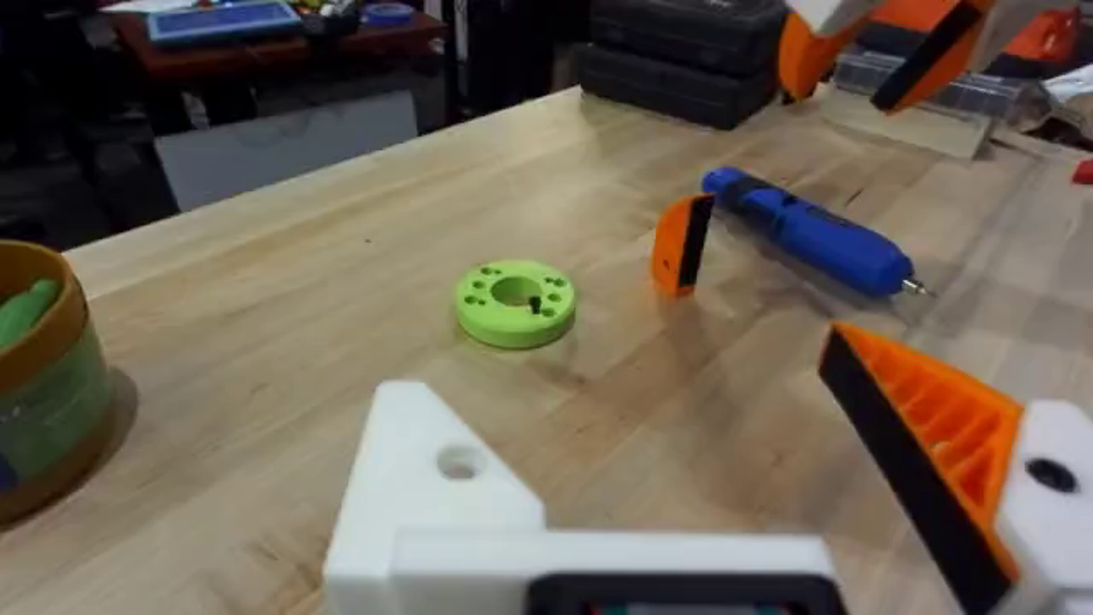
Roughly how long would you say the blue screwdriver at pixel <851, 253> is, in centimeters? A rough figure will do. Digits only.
22
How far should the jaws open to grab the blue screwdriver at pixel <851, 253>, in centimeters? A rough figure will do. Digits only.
4
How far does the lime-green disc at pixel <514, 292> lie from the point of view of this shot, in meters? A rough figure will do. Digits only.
0.48
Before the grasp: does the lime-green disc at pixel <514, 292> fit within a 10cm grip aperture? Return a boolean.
true
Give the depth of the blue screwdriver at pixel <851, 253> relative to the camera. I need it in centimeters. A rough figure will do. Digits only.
49
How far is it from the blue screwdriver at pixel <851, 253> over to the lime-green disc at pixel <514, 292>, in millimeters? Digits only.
267
